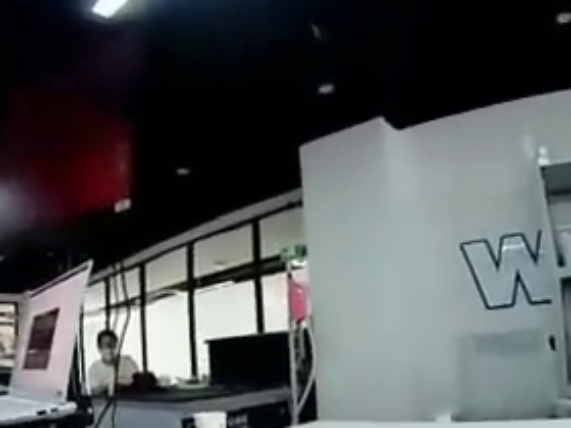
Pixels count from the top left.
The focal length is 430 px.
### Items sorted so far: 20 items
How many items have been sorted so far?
20 items

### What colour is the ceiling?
The ceiling is black.

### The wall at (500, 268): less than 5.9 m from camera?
Yes.

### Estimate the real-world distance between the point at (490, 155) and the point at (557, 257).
1.01 m.

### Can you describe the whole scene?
The view looks up slightly across an indoor space with a dark ceiling and a few small lights. A large pale panel with an outlined letter W fills much of the right side, and a blurry red shape hangs at the upper left. Further back, a person in a light top is behind a dark table or counter, with bright windows beyond.

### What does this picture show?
It shows an indoor space with a large pale panel on the right, a person behind a dark table or counter, and a row of windows in the background.

